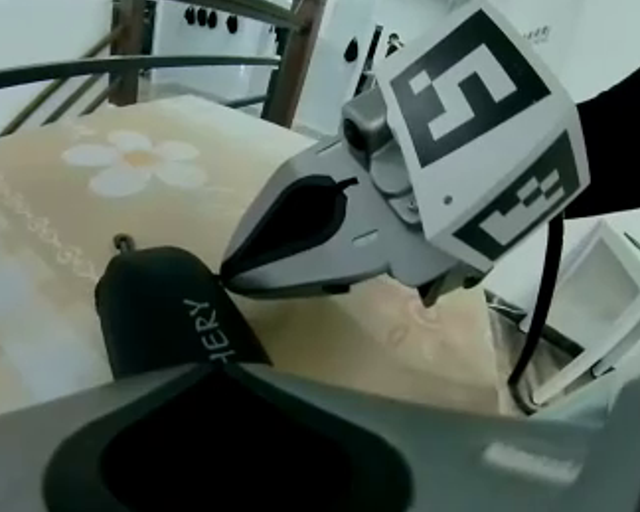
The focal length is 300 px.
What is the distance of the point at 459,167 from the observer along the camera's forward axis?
0.100 m

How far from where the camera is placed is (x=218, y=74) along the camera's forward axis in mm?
3080

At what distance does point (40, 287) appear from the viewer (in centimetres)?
13.5

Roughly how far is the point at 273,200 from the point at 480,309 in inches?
9.95

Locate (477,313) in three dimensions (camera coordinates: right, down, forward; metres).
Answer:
(0.159, 0.058, 0.307)

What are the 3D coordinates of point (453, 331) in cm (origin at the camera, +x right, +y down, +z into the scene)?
(11.9, 6.6, 27.1)

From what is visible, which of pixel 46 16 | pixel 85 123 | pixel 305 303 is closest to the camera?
pixel 305 303

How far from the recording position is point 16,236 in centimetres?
14.6

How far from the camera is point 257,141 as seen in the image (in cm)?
44.6

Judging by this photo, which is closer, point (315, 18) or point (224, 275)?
point (224, 275)

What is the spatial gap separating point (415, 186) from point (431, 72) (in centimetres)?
4.9

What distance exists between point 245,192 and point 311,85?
3.395 meters

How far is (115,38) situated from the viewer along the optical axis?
149.1 centimetres

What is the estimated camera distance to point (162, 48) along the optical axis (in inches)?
118.72

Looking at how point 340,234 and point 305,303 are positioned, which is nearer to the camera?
point 340,234

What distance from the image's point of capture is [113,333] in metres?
0.108

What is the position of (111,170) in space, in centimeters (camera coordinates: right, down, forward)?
(-21.4, -8.8, 25.0)

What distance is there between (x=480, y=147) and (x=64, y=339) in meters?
0.212

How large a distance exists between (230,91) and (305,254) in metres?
3.761

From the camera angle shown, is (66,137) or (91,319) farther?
(66,137)

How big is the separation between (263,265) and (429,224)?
0.095 m

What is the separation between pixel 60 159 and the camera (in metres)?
0.229

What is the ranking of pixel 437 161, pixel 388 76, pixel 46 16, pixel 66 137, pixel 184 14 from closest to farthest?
pixel 437 161
pixel 388 76
pixel 66 137
pixel 46 16
pixel 184 14
